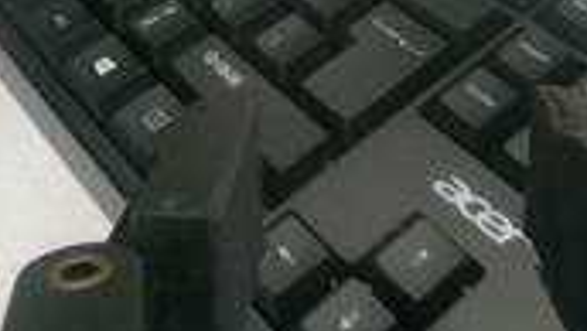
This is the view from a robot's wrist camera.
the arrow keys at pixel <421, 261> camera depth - 14.6 cm.
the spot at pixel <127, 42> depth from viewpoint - 19.7 cm.
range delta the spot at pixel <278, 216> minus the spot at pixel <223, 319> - 8.2 cm.
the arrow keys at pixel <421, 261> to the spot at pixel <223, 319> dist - 7.6 cm.
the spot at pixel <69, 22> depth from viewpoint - 19.9 cm.
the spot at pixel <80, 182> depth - 19.2 cm.
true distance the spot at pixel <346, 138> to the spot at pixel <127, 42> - 6.8 cm.
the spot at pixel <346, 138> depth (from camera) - 16.8 cm.
